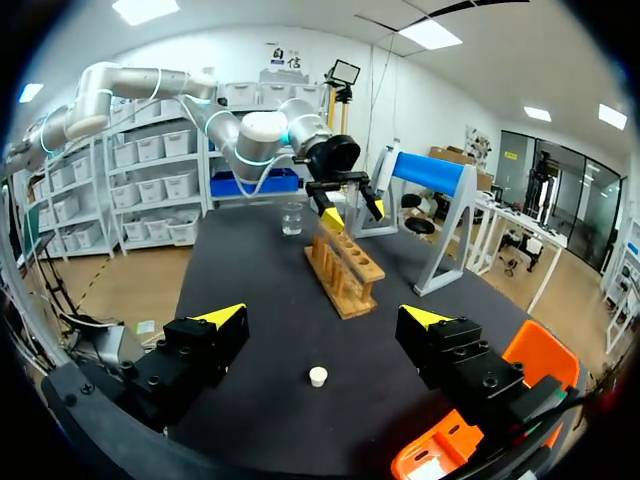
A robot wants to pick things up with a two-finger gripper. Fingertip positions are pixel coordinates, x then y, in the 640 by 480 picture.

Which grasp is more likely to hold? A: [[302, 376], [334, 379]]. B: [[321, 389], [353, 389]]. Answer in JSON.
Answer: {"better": "A", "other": "finger_hits_object"}

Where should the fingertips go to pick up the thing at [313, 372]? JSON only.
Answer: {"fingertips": [[302, 379], [333, 380]]}

